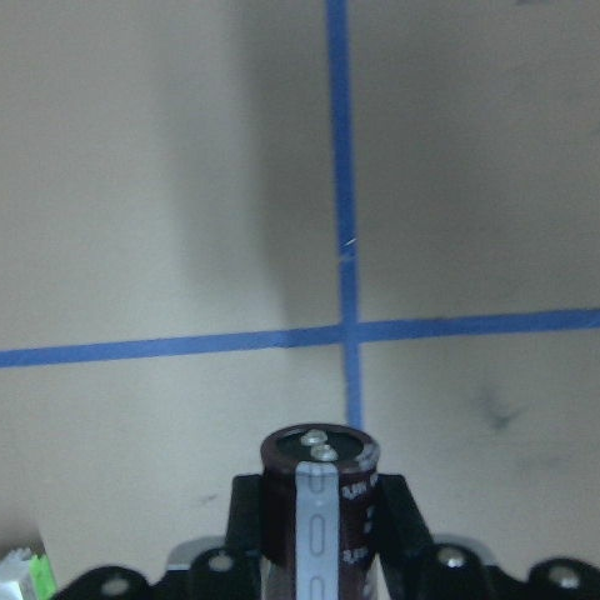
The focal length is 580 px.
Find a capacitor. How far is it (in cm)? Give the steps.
Pixel: (320, 468)
Opposite edges: (261, 511), (373, 511)
Span in the image = 373 − 261 = 112 px
Real span ≈ 2.7 cm
Distance from the camera = focal length × real span ÷ span in the image = 580 × 2.7 ÷ 112 = 14.0 cm
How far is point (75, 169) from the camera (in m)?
0.294
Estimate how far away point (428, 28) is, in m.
0.273
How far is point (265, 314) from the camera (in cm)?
30.3
